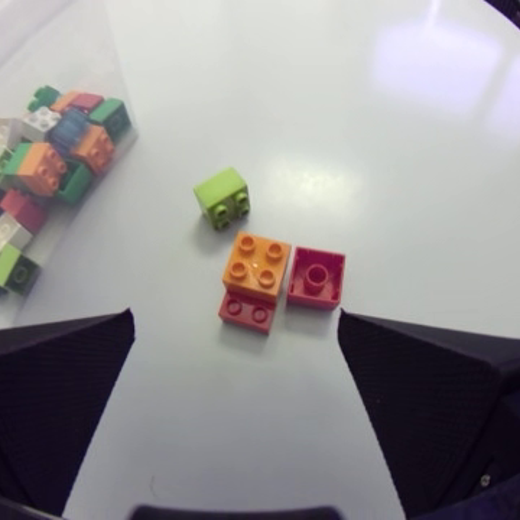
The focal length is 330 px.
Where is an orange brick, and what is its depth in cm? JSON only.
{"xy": [256, 266], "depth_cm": 18.0}
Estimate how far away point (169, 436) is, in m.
0.176
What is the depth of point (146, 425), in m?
0.180
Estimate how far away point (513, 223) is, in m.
0.209
